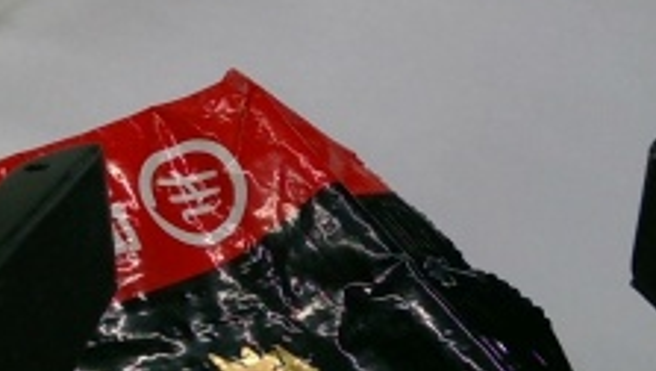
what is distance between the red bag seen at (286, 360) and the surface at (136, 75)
About 11.7 centimetres.
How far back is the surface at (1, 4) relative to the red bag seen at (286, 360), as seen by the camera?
About 7.5 centimetres.
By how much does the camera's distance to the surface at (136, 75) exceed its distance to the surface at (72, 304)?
About 13.1 centimetres.
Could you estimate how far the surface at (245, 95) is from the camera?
About 16.4 centimetres.
